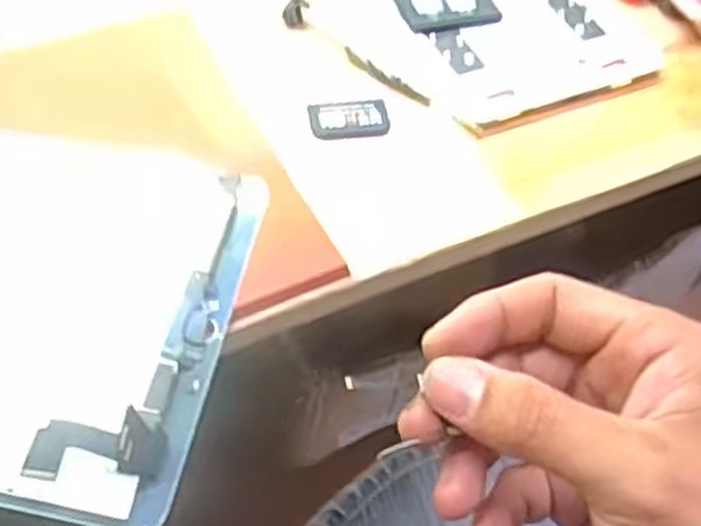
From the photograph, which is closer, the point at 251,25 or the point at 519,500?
the point at 519,500

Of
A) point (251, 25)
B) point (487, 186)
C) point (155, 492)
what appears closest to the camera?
point (155, 492)

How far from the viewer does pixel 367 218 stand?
0.391 meters

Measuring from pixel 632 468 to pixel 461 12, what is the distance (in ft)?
1.015

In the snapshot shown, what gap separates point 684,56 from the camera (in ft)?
1.544

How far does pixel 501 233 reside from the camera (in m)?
0.393

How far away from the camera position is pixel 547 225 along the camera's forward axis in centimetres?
40.4

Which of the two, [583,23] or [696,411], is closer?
[696,411]

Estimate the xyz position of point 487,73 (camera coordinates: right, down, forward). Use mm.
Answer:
(72, -99, 447)

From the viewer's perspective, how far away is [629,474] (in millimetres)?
222

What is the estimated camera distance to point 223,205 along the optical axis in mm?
372

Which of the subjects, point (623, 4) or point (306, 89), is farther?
point (623, 4)

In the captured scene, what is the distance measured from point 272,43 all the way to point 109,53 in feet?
0.278

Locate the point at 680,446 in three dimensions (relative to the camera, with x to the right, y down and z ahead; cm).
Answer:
(8.7, 4.8, 22.9)

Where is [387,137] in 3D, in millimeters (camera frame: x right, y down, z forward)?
(18, -62, 422)

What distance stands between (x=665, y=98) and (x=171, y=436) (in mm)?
310

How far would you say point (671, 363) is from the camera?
0.245 meters

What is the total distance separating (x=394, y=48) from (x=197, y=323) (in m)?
0.192

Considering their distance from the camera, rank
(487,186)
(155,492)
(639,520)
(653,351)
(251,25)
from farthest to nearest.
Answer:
(251,25)
(487,186)
(155,492)
(653,351)
(639,520)

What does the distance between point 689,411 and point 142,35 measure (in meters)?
0.331

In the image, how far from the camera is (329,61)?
1.440ft

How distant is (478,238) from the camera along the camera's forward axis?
15.35 inches

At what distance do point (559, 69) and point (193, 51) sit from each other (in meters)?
0.192
